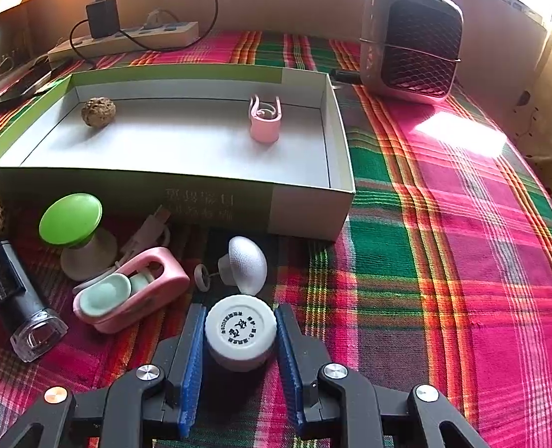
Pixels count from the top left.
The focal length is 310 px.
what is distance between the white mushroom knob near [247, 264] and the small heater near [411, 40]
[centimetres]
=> roughly 27.8 cm
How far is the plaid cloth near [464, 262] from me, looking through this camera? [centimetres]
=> roughly 16.2 cm
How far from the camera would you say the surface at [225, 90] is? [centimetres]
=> roughly 24.4 cm
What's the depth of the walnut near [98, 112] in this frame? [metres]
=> roughly 0.201 m
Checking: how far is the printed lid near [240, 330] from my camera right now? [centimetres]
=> roughly 10.7 cm
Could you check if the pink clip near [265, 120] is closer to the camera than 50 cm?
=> yes
